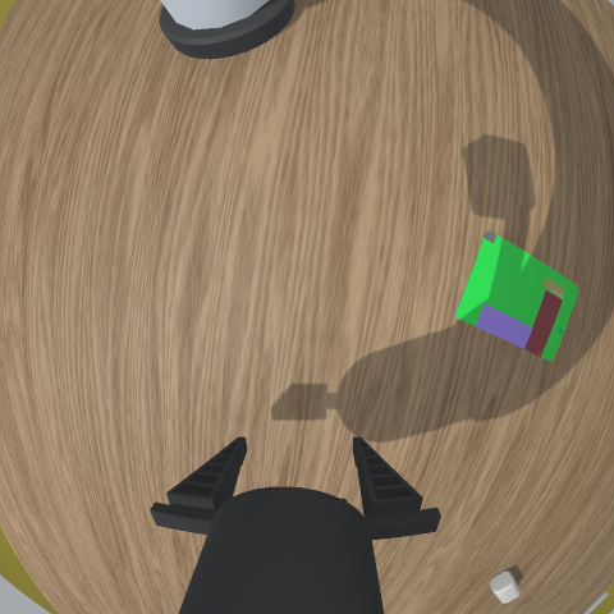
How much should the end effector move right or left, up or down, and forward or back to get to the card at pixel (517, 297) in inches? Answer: right: 5.1 in / up: 2.9 in / forward: 0.9 in
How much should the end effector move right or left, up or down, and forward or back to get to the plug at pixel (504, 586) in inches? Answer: right: 7.7 in / down: 7.9 in / back: 0.2 in
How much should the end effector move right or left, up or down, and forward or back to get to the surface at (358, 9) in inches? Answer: right: 1.5 in / up: 10.4 in / forward: 1.3 in
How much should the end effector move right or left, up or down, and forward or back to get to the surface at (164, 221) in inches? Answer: left: 3.2 in / up: 4.6 in / forward: 1.3 in
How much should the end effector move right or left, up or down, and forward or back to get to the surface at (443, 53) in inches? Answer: right: 3.5 in / up: 9.1 in / forward: 1.2 in
